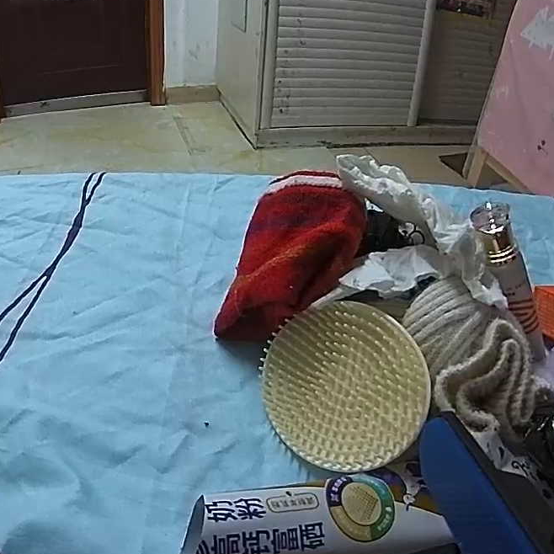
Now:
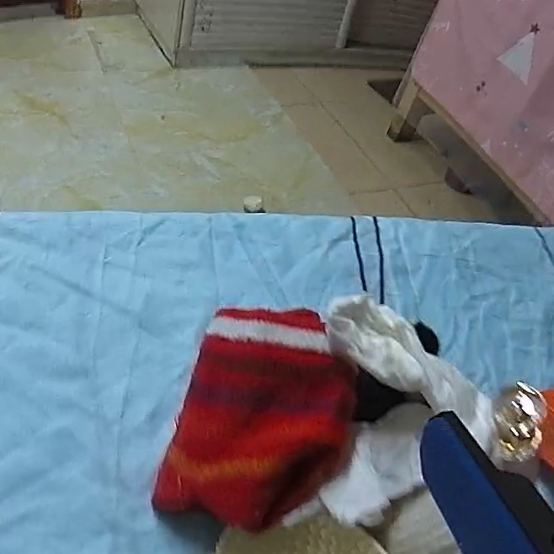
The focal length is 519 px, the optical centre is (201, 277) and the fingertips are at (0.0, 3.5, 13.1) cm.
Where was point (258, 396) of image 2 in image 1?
[293, 218]
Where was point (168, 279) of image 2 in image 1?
[238, 209]
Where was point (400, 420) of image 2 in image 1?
[405, 249]
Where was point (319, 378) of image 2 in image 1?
[335, 200]
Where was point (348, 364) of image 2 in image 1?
[356, 196]
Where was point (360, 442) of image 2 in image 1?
[373, 256]
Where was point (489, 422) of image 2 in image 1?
[465, 224]
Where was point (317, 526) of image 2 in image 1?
[341, 313]
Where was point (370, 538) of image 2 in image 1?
[385, 315]
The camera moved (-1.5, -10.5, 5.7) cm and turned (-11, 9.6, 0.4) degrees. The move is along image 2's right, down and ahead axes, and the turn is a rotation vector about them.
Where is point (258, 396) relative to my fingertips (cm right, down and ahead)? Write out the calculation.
In image 1: (293, 218)
Lens distortion: small
With the camera's turn undone = (293, 218) rotated by (11, -9.6, -0.4) degrees = (206, 115)
Disparity in y = 115 − 396 = -281 px
Pixels from centre = 115 − 277 = -162 px
Depth = (focal length × move down − pixels from centre × move ahead) ÷ disparity = (519 × (-10.5) − (-162) × 5.7) ÷ (-281) = (-5449.5 − (-923.4)) ÷ (-281) = -4526.1 ÷ (-281) = 16.1 cm
Right of the camera = (x − centre x) × depth ÷ focal length = (258 − 201) × 16.1 ÷ 519 = 1.8 cm
Down from the camera = (y − centre y) × depth ÷ focal length = (396 − 277) × 16.1 ÷ 519 = 3.7 cm
Offset = (right, down, depth) − fingertips = (1.8, 3.7, 16.1) − (0.0, 3.5, 13.1) = (1.8, 0.2, 3.0) cm
Between the fingers? no
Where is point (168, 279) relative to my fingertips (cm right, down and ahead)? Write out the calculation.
In image 1: (238, 209)
Lens distortion: small
With the camera's turn undone = (238, 209) rotated by (11, -9.6, -0.4) degrees = (149, 103)
Disparity in y = 103 − 279 = -176 px
Pixels from centre = 103 − 277 = -174 px
Depth = (focal length × move down − pixels from centre × move ahead) ÷ disparity = (519 × (-10.5) − (-174) × 5.7) ÷ (-176) = (-5449.5 − (-991.8)) ÷ (-176) = -4457.7 ÷ (-176) = 25.3 cm
Right of the camera = (x − centre x) × depth ÷ focal length = (168 − 201) × 25.3 ÷ 519 = -1.6 cm
Down from the camera = (y − centre y) × depth ÷ focal length = (279 − 277) × 25.3 ÷ 519 = 0.1 cm
Offset = (right, down, depth) − fingertips = (-1.6, 0.1, 25.3) − (0.0, 3.5, 13.1) = (-1.6, -3.4, 12.2) cm
Between the fingers? no
